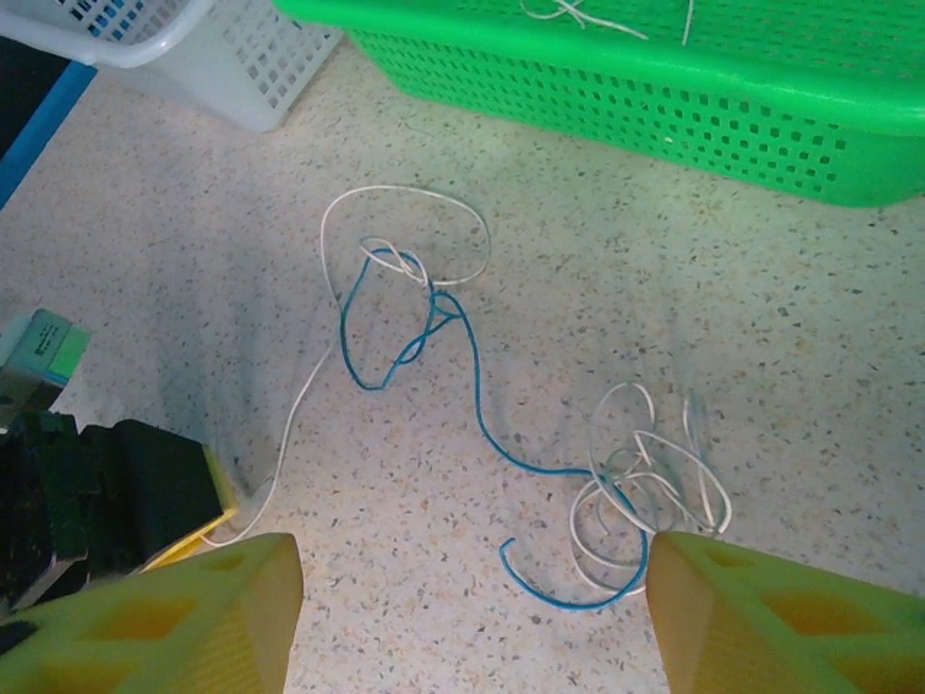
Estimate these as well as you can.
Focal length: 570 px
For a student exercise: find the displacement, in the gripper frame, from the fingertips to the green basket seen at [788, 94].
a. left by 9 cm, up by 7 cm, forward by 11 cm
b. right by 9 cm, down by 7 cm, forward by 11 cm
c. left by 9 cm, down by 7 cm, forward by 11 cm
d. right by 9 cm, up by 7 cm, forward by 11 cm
d. right by 9 cm, up by 7 cm, forward by 11 cm
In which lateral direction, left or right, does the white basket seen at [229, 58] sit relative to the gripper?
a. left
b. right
a. left
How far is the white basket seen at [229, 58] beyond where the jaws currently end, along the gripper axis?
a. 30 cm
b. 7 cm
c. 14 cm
a. 30 cm
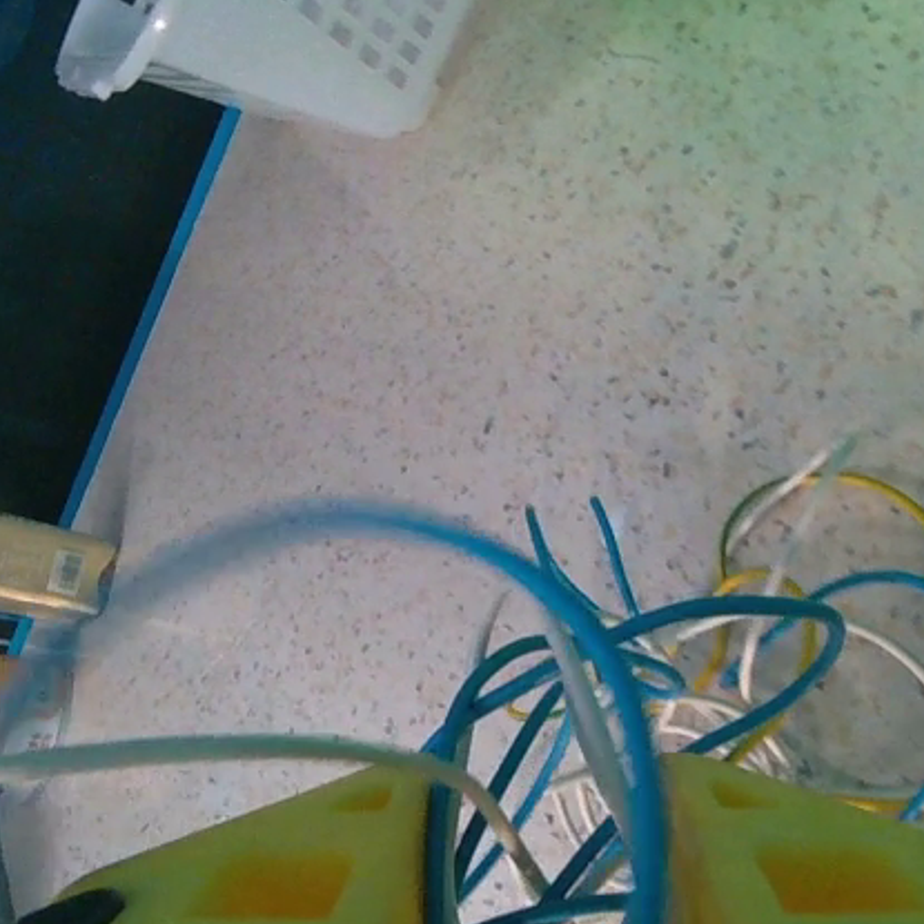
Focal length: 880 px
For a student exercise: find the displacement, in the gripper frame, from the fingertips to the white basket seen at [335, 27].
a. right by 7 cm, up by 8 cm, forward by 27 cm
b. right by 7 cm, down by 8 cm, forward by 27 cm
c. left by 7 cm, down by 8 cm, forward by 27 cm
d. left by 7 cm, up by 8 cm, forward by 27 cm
d. left by 7 cm, up by 8 cm, forward by 27 cm
